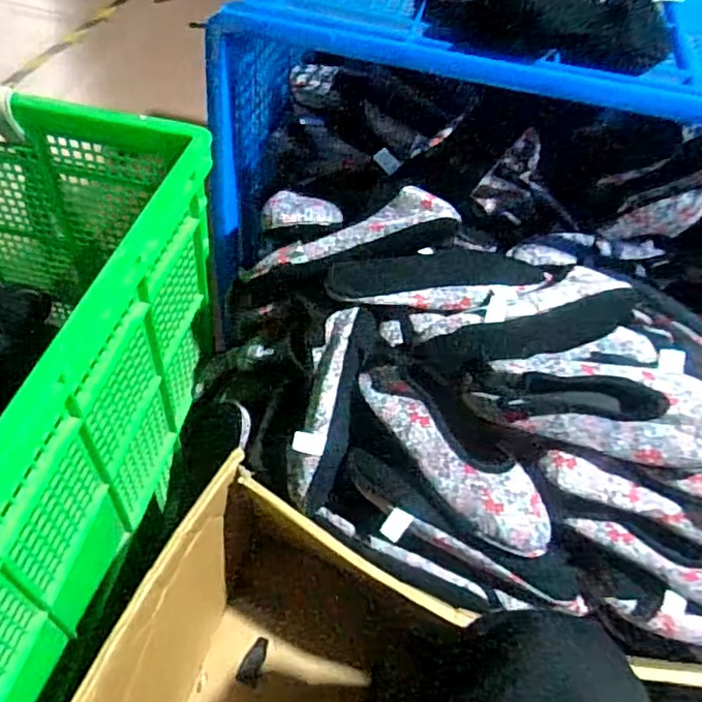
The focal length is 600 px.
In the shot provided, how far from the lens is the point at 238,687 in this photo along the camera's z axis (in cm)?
81.7

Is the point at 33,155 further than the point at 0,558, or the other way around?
the point at 33,155

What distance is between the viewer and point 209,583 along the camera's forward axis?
0.78m

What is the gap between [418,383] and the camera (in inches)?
26.78

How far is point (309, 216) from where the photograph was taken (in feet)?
2.42

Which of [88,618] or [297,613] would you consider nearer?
[88,618]

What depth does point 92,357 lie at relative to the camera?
1.864ft

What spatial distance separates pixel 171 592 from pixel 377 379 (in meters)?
0.34

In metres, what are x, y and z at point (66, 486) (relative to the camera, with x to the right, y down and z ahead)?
(-0.282, 0.134, 0.576)

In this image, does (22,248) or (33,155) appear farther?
(22,248)

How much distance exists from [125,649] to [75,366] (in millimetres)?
299

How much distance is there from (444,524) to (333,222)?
38.2 cm

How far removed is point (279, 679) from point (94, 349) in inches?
21.13

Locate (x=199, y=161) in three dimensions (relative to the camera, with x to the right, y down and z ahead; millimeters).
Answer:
(-180, -224, 692)

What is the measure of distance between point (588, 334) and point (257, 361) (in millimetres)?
415

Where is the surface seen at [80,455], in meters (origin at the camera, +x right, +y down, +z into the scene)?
(-0.273, 0.105, 0.586)

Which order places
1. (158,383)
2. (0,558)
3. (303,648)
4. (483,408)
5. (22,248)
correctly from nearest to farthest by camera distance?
(0,558) → (483,408) → (158,383) → (303,648) → (22,248)

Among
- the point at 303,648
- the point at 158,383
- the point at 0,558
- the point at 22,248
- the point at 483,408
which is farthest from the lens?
the point at 22,248

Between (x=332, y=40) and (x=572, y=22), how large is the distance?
0.26 metres

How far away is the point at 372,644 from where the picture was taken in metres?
0.82

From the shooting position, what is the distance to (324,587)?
0.86 m

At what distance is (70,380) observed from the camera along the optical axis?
52.3cm

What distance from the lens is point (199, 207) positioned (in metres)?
0.75
